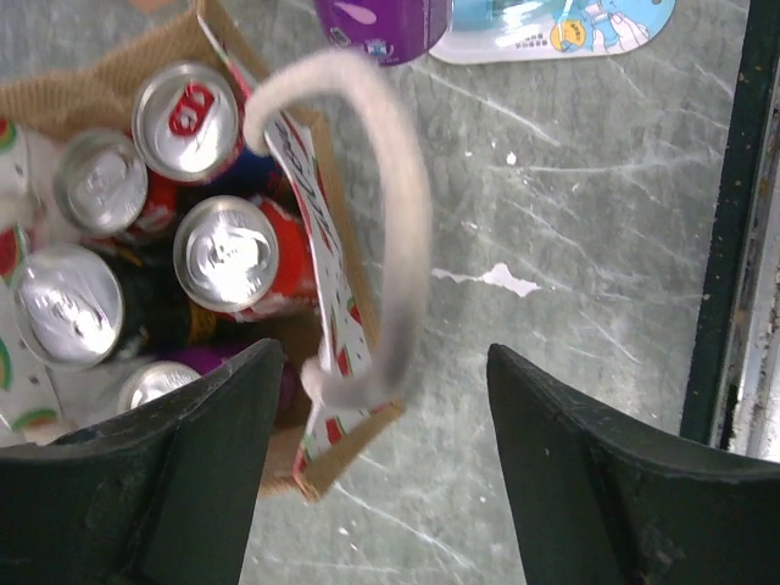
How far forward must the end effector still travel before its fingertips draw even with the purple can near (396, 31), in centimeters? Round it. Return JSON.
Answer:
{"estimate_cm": 14}
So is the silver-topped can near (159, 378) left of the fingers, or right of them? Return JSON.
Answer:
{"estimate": "left"}
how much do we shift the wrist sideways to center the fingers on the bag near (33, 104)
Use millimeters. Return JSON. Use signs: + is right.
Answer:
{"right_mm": -166}
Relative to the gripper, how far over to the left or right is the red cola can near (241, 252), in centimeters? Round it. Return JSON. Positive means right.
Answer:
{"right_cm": -7}
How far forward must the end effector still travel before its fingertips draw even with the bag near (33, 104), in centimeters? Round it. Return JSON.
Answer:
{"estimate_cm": 12}
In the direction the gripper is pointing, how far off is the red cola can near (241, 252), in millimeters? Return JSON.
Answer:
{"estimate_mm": 79}
